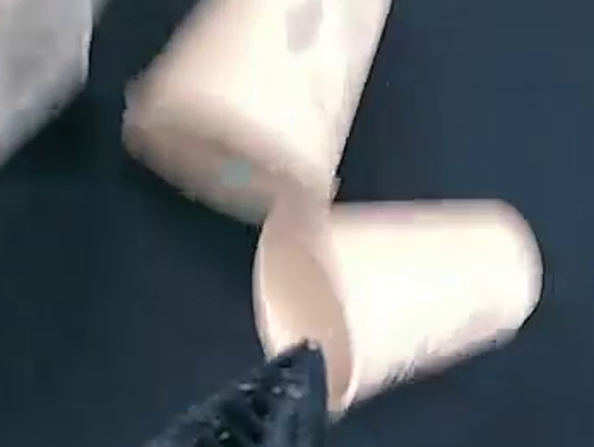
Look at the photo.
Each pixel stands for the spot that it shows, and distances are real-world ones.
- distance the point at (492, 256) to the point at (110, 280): 134 mm.
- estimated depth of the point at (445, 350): 265 mm.
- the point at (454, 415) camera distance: 317 mm.
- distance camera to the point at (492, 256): 267 mm.
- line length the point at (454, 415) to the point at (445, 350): 66 mm.
